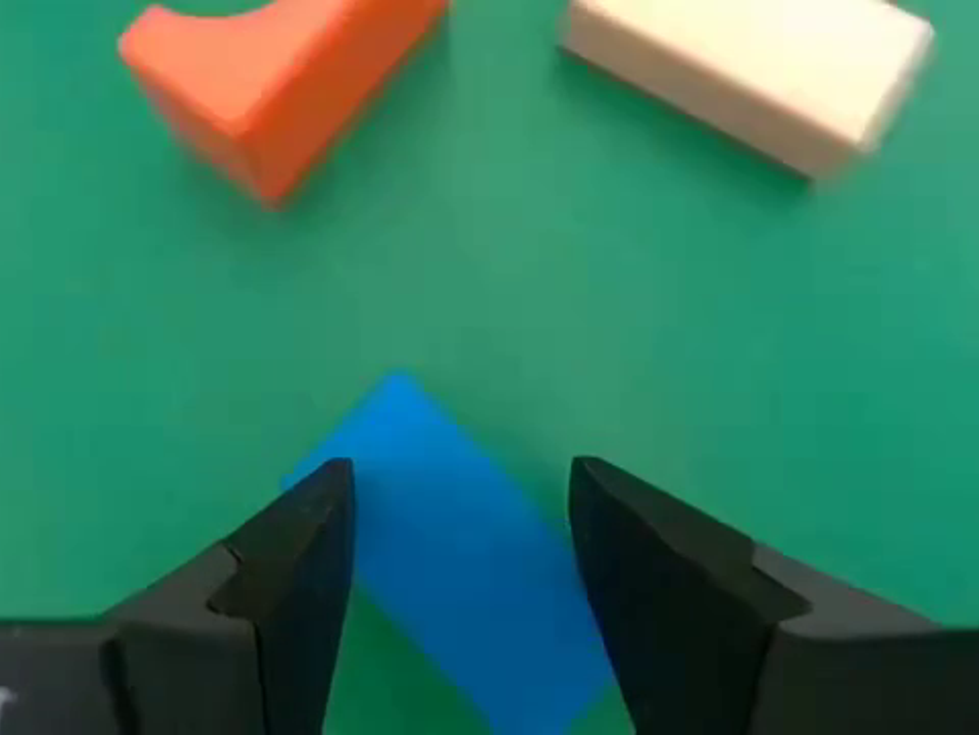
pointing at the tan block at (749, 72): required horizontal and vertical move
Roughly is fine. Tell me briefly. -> 6 cm to the right and 7 cm up, roughly.
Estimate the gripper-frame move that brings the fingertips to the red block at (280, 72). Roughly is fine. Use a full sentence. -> The gripper should go 3 cm to the left, 6 cm up and 3 cm forward.
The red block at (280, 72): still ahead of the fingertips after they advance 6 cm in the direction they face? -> no
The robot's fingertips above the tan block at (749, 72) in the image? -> No.
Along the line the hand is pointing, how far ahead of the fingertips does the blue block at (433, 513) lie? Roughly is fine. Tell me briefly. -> The blue block at (433, 513): 1 cm.
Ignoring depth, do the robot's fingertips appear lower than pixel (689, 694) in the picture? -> No.
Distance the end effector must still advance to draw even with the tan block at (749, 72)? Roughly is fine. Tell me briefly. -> 5 cm forward.
